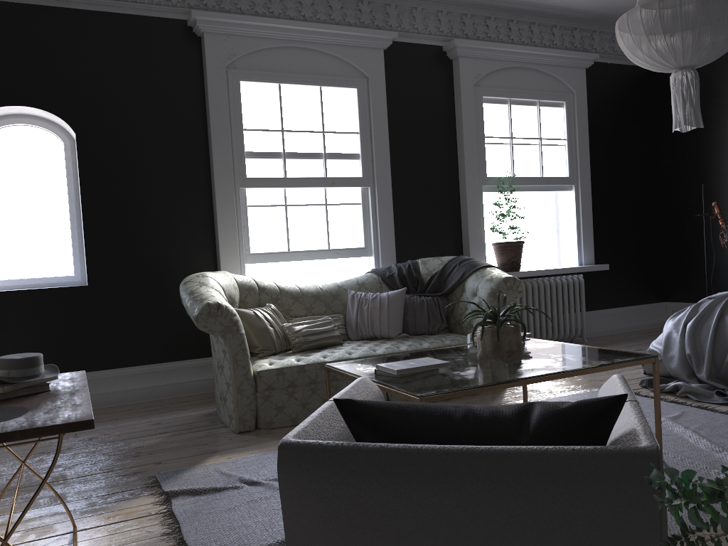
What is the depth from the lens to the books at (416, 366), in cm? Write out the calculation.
Edge pixels: (381, 371), (448, 361)
True span across the line of sight ≈ 34.3 cm
Span in the image = √((448 - 381)² + (371 - 361)²) = 68 px
Focal length ≈ 630 px
Distance from the camera = focal length × true span / span in the image = 630 × 34.3 / 68 = 317.8 cm
